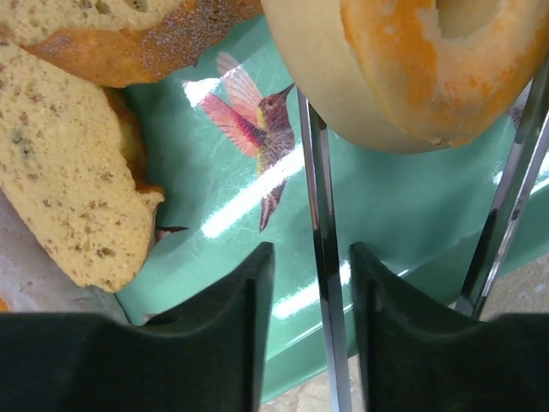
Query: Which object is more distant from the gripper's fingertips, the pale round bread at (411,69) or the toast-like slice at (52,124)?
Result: The toast-like slice
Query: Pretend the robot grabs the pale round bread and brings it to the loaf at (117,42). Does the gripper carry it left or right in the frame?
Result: Left
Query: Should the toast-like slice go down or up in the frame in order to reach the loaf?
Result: Up
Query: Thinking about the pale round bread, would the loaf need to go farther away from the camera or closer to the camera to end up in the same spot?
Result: Closer
